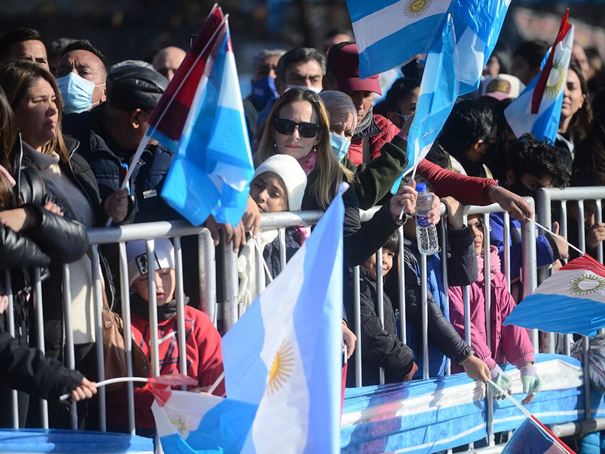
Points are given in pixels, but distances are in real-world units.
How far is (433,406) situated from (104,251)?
256 cm

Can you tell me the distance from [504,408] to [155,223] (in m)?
3.34

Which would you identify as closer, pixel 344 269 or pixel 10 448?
pixel 10 448

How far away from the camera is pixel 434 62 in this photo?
10.2 m

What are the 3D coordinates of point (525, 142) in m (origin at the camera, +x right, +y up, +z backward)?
(1.38, 0.52, -12.84)

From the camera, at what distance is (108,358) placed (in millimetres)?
8543

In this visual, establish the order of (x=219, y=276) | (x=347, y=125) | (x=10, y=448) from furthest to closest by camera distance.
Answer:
(x=347, y=125), (x=219, y=276), (x=10, y=448)

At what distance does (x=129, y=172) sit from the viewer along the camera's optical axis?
8.23 metres

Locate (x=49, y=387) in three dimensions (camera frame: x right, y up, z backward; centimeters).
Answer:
(-94, -60, -772)

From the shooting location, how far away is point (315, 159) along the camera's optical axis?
1045 centimetres

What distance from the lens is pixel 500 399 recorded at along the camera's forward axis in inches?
443

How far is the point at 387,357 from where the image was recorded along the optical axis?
33.6ft

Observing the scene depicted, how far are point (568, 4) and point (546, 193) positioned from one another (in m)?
39.2

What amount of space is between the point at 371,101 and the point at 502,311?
1.59 metres

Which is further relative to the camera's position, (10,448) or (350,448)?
(350,448)

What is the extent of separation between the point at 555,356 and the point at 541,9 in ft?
143

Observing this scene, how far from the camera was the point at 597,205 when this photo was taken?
12416 mm

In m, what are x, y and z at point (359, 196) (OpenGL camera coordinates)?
(0.29, 0.15, -10.42)

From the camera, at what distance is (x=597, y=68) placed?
74.5ft

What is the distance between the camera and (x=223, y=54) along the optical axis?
8.18m

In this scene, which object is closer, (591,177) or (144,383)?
(144,383)

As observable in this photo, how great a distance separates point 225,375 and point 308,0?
127ft

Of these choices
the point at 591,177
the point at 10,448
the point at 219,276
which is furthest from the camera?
the point at 591,177
